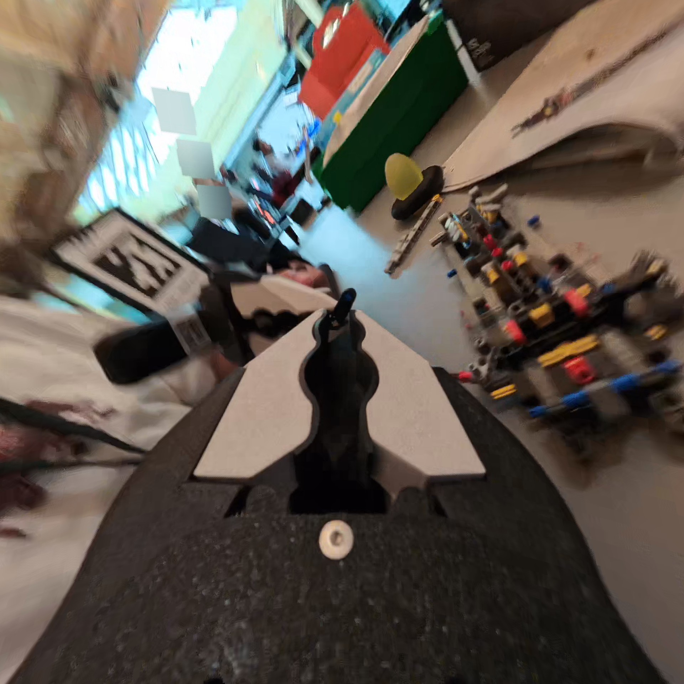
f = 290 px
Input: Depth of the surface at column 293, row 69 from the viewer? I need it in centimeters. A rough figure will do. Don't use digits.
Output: Four hundred ninety centimetres.
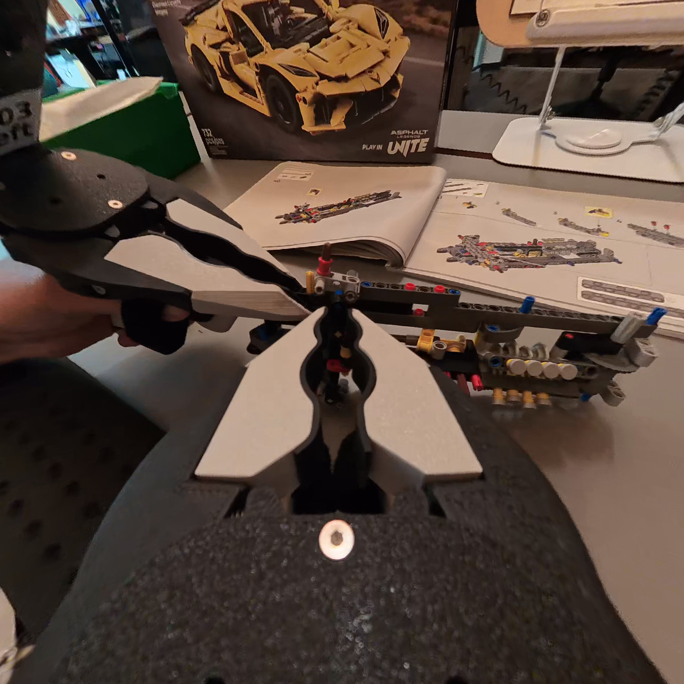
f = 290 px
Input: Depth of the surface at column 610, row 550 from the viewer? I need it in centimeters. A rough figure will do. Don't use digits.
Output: Fifteen centimetres.
